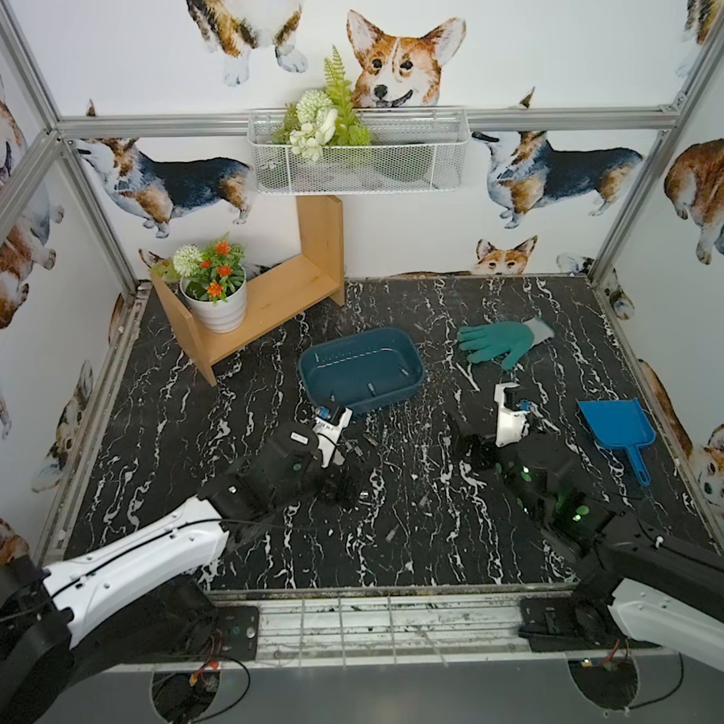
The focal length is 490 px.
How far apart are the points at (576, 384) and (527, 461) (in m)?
0.489
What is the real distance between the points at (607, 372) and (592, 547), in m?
0.564
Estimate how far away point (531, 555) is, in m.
0.829
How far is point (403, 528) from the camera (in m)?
0.855
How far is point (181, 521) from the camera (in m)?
0.544
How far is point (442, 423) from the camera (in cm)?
98.5
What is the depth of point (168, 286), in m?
0.945
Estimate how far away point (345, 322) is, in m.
1.158
